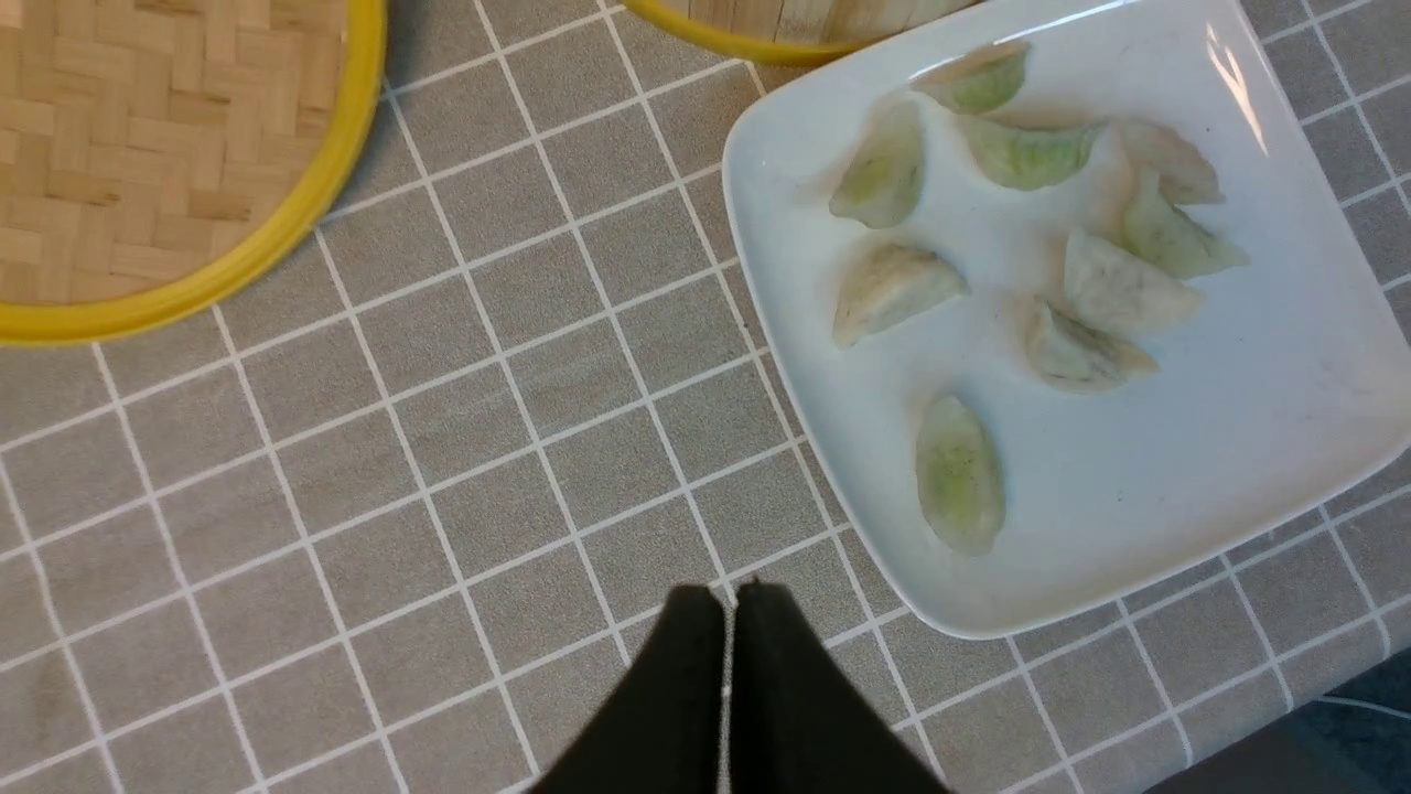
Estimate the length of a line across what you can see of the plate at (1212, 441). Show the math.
Physical span ≈ 23.8 cm
Edges: (799, 415), (1320, 168)
Span in pixels = sqrt((1320 - 799)^2 + (415 - 168)^2) = 577 px
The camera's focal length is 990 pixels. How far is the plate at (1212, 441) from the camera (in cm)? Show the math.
Depth = focal length * physical span / span in pixels = 990 * 23.8 / 577 = 40.8 cm
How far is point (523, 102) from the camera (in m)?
0.410
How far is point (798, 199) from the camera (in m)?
0.401
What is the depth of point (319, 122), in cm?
38.8
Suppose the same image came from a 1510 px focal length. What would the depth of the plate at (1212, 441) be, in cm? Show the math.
Depth = focal length * physical span / span in pixels = 1510 * 23.8 / 577 = 62.3 cm
